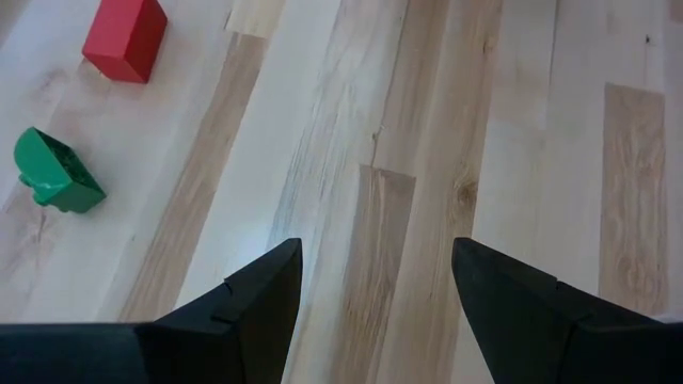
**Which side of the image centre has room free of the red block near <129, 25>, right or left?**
right

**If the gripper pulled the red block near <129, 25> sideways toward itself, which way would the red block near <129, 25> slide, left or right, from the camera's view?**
right

